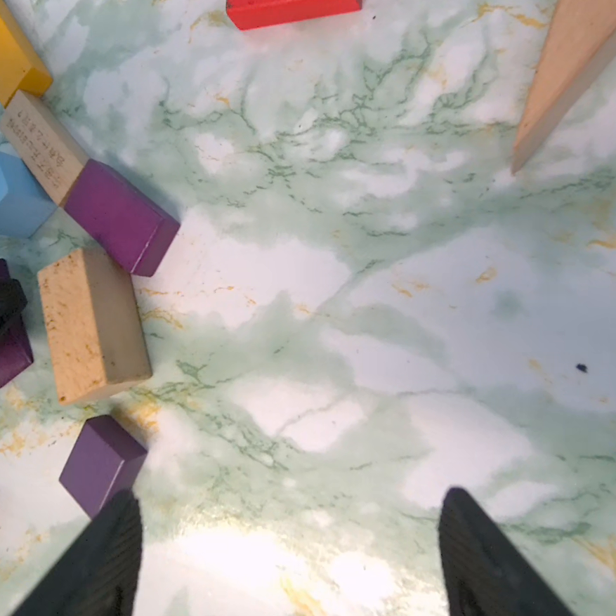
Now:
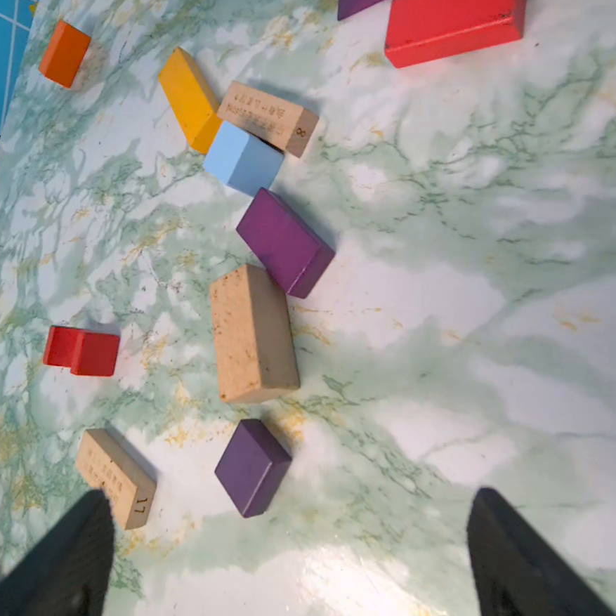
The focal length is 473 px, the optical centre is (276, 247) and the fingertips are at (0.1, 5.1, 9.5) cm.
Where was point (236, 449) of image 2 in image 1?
[83, 450]
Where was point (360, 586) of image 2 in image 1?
[223, 565]
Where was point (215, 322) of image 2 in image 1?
[48, 316]
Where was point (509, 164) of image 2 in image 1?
[351, 137]
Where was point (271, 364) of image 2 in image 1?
[117, 357]
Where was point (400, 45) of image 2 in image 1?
[243, 5]
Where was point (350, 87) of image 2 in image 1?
[191, 47]
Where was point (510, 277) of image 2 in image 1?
[354, 250]
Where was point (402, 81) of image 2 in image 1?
[246, 45]
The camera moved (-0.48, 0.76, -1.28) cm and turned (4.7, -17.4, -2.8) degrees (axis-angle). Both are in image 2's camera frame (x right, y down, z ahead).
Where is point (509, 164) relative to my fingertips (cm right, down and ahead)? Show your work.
In image 1: (351, 137)
Lens distortion: small, but non-square pixels can throw off triangulation
Depth by eye ~ 19.3 cm
Right of the camera ~ 9.5 cm
Down from the camera ~ -3.2 cm
From the fingertips = (right, down, depth) - fingertips = (9.5, -3.2, 19.3) - (0.1, 5.1, 9.5) = (9.4, -8.3, 9.8) cm
Would closing now pinch that exact spot? no
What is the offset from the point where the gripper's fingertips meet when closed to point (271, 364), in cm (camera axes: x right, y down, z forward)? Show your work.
In image 1: (117, 357)
Lens distortion: small
With the camera's turn undone = (117, 357) rotated by (-4.7, 17.4, 2.8) degrees = (259, 388)
Parallax in y = 388 - 364 = 24 px
Pixels from centre = 388 - 247 = 141 px
Depth = (focal length * move down - pixels from centre * move ahead) / parallax = (473 * 0.76 - 141 * (-1.28)) / 24 = (359.48 - (-180.48)) / 24 = 539.96 / 24 = 22.5 cm
Right of the camera ~ -0.2 cm
Down from the camera ~ 5.2 cm
From the fingertips = (right, down, depth) - fingertips = (-0.2, 5.2, 22.5) - (0.1, 5.1, 9.5) = (-0.3, 0.1, 13.0) cm
Would closing now pinch that exact spot? no
